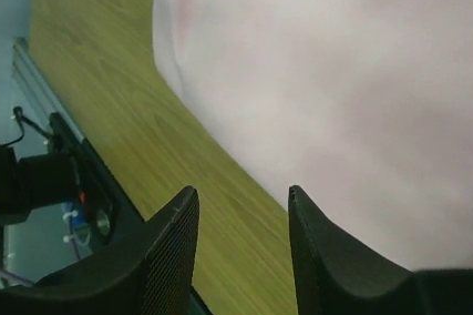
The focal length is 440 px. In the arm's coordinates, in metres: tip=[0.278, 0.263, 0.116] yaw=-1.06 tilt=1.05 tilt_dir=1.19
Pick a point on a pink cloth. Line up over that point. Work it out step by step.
Pink cloth: pixel (384, 36)
Where the gripper would land: (374, 163)
Offset right in the image ≈ 0.006 m
Offset up in the image ≈ 0.057 m
Image right, in the arm's axes = (cos(yaw), sin(yaw)) = (cos(-1.06), sin(-1.06)) = (0.489, -0.872)
Image up, in the arm's axes = (-sin(yaw), cos(yaw)) = (0.872, 0.489)
Move = offset right * image right + offset up * image up = 0.006 * (0.489, -0.872) + 0.057 * (0.872, 0.489) = (0.053, 0.023) m
Target = tip + move = (0.278, 0.263) + (0.053, 0.023) = (0.331, 0.286) m
Length of the move = sqrt(0.053^2 + 0.023^2) = 0.058 m
Lined up before moving (within 0.02 m)? 0.058 >= 0.02, so no
